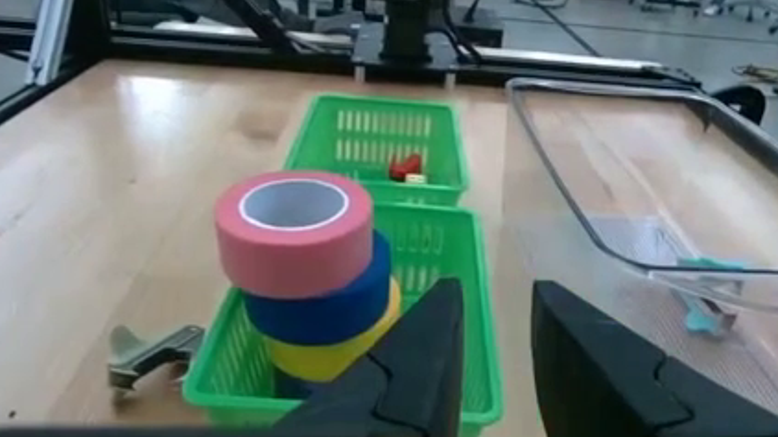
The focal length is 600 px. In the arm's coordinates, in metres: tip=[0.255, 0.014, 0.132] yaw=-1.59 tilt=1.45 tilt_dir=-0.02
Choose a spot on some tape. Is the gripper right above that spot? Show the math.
Tape: pixel (305, 270)
Spot straight below the gripper: below the image
Gap right in the image ≈ -0.058 m
Gap up in the image ≈ 0.091 m
Image right, in the arm's axes = (cos(yaw), sin(yaw)) = (cos(-1.59), sin(-1.59)) = (-0.019, -1.000)
Image up, in the arm's axes = (-sin(yaw), cos(yaw)) = (1.000, -0.019)
Move = gap right × image right + gap up × image up = -0.058 × (-0.019, -1.000) + 0.091 × (1.000, -0.019) = (0.092, 0.056) m
New position = tip + move = (0.255, 0.014) + (0.092, 0.056) = (0.347, 0.070) m
Distance to move = √(0.092² + 0.056²) = 0.108 m
Lined up (within 0.02 m)? 0.108 ≥ 0.02, so no
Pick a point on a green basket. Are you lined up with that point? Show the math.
Green basket: pixel (478, 318)
Spot straight below the gripper: below the image
Gap right in the image ≈ 0.011 m
Gap up in the image ≈ 0.120 m
Image right, in the arm's axes = (cos(yaw), sin(yaw)) = (cos(-1.59), sin(-1.59)) = (-0.019, -1.000)
Image up, in the arm's axes = (-sin(yaw), cos(yaw)) = (1.000, -0.019)
Move = gap right × image right + gap up × image up = 0.011 × (-0.019, -1.000) + 0.120 × (1.000, -0.019) = (0.120, -0.013) m
New position = tip + move = (0.255, 0.014) + (0.120, -0.013) = (0.375, 0.001) m
Distance to move = √(0.120² + (-0.013)²) = 0.121 m
Lined up (within 0.02 m)? 0.121 ≥ 0.02, so no
